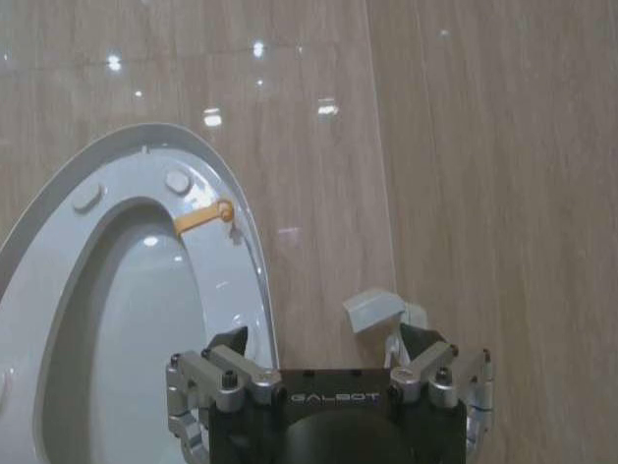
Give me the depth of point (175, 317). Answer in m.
Close to 0.466 m.

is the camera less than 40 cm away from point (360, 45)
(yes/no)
no

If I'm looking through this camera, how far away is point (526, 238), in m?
About 0.372 m.

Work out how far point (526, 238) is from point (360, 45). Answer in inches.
23.2 in

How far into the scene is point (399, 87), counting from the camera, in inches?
I'd estimate 27.7 in.

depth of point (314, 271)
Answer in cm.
It's about 73.2 cm away.

